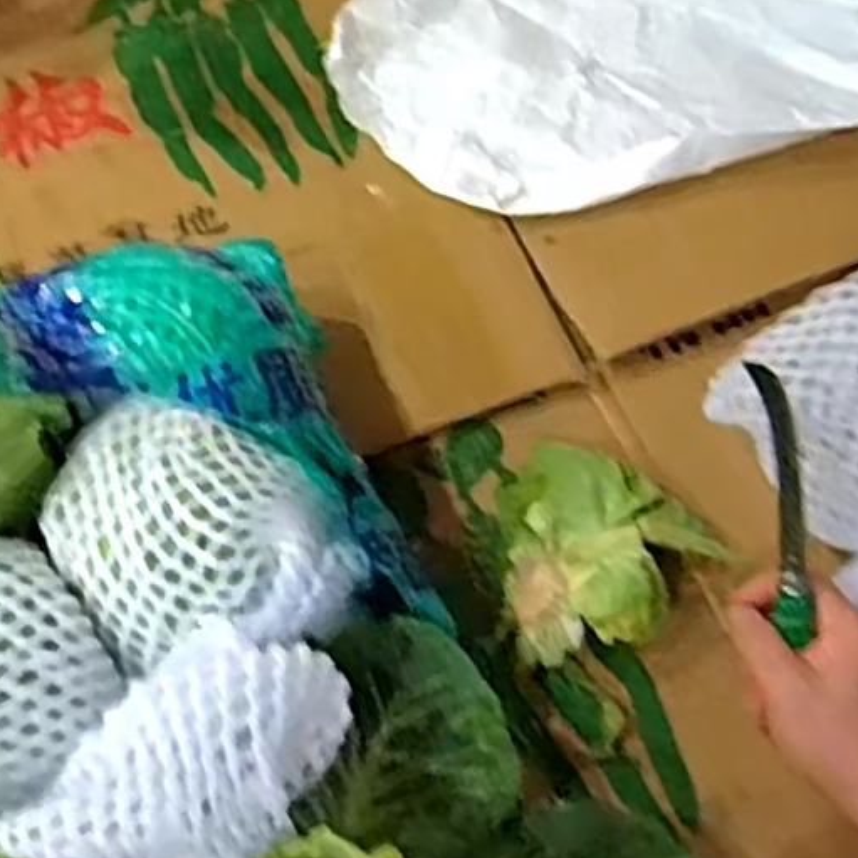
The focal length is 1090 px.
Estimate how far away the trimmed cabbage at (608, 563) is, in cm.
59.8
